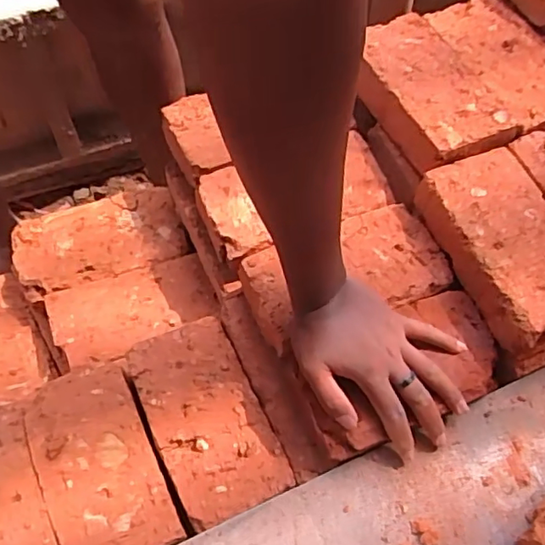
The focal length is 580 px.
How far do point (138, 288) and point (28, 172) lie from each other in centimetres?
51.5

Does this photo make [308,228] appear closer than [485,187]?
Yes

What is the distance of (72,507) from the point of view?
506 millimetres

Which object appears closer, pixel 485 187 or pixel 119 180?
pixel 485 187

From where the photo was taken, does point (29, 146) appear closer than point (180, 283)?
No

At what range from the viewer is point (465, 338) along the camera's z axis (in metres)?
0.538

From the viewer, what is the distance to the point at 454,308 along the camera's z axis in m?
0.550

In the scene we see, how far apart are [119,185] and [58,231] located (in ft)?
1.553

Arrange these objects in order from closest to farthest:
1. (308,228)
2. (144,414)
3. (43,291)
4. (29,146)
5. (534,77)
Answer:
(308,228) < (144,414) < (534,77) < (43,291) < (29,146)

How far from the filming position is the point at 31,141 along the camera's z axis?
3.449 feet

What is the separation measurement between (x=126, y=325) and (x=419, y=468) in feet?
1.157

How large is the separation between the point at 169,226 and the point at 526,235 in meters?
0.400

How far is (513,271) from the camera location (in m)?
0.516

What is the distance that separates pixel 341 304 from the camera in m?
0.498

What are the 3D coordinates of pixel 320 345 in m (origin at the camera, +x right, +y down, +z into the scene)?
(0.041, 0.063, 0.483)

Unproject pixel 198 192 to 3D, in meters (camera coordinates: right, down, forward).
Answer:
(-0.076, -0.080, 0.616)

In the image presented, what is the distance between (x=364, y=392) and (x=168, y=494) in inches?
8.07

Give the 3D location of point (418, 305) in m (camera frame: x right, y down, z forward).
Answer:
(0.141, 0.034, 0.553)

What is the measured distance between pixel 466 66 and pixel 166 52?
376mm

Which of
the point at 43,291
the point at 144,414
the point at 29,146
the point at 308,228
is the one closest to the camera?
the point at 308,228

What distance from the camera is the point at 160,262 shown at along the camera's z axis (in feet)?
2.270

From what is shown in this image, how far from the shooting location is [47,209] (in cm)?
113.3

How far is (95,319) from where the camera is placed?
0.653 m
